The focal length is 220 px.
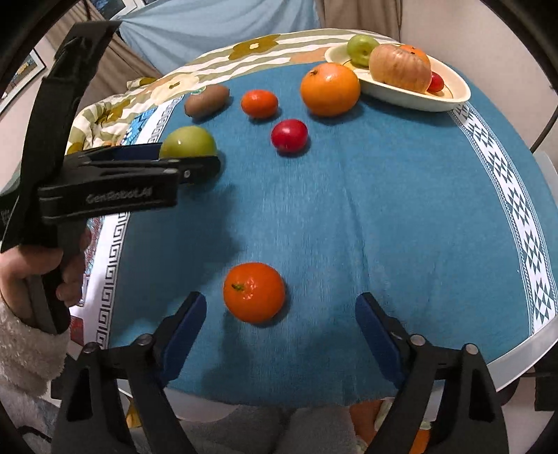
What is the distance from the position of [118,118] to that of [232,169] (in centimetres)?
110.9

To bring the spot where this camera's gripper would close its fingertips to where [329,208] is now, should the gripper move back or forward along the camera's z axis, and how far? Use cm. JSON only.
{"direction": "forward", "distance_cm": 2.1}

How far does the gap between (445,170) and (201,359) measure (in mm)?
250

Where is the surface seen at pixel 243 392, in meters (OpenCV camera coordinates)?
(-0.024, 0.100, 0.112)

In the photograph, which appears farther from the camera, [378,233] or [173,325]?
[378,233]

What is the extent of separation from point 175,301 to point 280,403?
0.354ft

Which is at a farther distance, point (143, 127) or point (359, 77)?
point (143, 127)

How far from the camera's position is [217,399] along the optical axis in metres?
0.11

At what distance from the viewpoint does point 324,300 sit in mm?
127

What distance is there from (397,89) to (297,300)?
20.8 centimetres

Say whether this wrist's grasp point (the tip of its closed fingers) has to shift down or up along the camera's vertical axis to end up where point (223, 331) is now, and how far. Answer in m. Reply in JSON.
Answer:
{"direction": "down", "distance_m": 0.026}

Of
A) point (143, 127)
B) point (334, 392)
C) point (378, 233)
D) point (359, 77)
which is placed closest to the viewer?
point (334, 392)

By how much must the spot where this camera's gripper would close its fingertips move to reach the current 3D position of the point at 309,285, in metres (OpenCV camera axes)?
(0.018, -0.007, 0.004)

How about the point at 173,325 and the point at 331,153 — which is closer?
the point at 173,325

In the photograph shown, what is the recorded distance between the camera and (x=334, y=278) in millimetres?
131

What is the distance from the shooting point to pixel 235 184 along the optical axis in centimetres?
17.9

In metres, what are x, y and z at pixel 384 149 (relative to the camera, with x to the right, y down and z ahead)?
(0.092, -0.078, 0.161)

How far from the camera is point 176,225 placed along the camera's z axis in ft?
0.58

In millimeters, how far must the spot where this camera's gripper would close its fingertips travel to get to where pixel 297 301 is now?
10

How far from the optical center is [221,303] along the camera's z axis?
0.461 feet

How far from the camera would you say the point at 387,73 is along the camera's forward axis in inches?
5.66

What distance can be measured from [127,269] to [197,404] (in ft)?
0.47

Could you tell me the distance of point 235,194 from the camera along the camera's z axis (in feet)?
0.57

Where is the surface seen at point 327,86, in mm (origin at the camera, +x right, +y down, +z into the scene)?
(42, -134, 150)

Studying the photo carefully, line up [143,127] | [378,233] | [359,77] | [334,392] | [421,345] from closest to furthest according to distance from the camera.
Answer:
1. [421,345]
2. [334,392]
3. [378,233]
4. [359,77]
5. [143,127]

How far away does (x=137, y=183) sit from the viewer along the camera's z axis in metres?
0.08

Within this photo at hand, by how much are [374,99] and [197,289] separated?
26.4 cm
